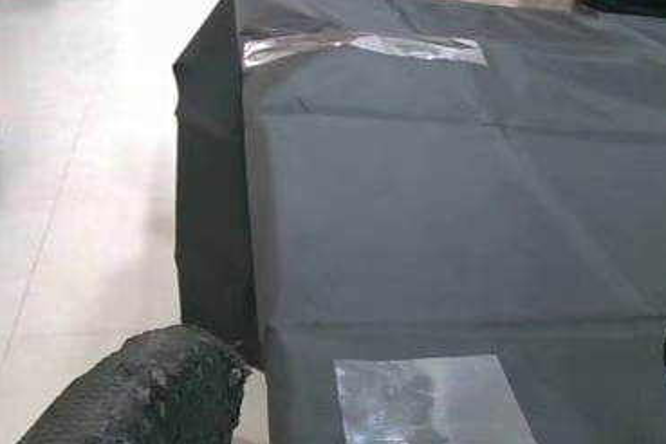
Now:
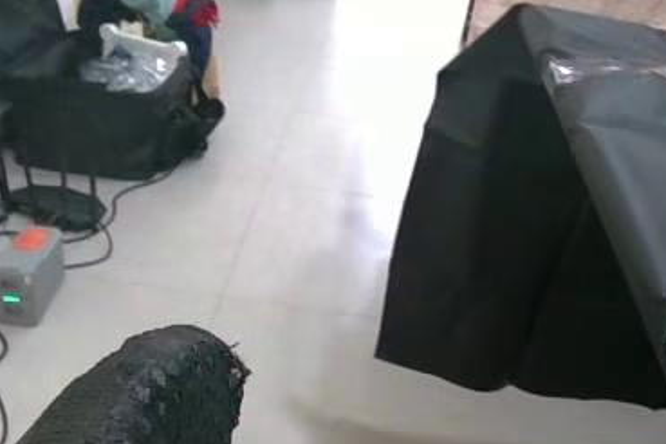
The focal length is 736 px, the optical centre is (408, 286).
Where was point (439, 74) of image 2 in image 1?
[176, 65]
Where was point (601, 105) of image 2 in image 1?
[283, 88]
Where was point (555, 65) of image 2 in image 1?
[247, 48]
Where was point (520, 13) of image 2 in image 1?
out of view
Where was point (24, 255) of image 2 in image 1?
out of view
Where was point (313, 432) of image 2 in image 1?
out of view
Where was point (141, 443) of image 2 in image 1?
on the gripper
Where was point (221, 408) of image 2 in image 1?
on the gripper
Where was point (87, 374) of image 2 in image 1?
on the gripper
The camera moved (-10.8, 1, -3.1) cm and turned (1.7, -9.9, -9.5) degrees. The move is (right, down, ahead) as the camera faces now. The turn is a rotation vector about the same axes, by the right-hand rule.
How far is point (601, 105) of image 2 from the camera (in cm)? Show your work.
Same point in image 1: (283, 88)
Lens distortion: small
Without the rotation = (283, 88) rotated by (-1.7, 9.9, 9.5) degrees = (443, 106)
Parallax in x = 443 − 601 = -158 px
Pixels from centre = 443 − 408 = 35 px
Depth = (focal length × move right − pixels from centre × move ahead) ÷ parallax = (736 × (-10.8) − 35 × (-3.1)) ÷ (-158) = (-7948.8 − (-108.5)) ÷ (-158) = -7840.3 ÷ (-158) = 49.6 cm
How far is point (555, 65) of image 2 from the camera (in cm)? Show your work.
Same point in image 1: (247, 48)
Lens distortion: small
Without the rotation = (247, 48) rotated by (-1.7, 9.9, 9.5) degrees = (415, 64)
Parallax in x = 415 − 555 = -140 px
Pixels from centre = 415 − 408 = 7 px
Depth = (focal length × move right − pixels from centre × move ahead) ÷ parallax = (736 × (-10.8) − 7 × (-3.1)) ÷ (-140) = (-7948.8 − (-21.7)) ÷ (-140) = -7927.1 ÷ (-140) = 56.6 cm
